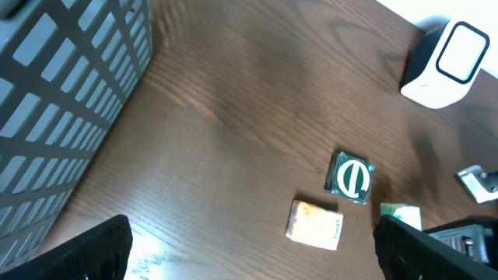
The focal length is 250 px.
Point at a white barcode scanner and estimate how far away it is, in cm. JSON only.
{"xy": [448, 53], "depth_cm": 39.5}
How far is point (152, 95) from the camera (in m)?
0.354
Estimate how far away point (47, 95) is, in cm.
16.2
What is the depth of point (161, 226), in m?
0.333
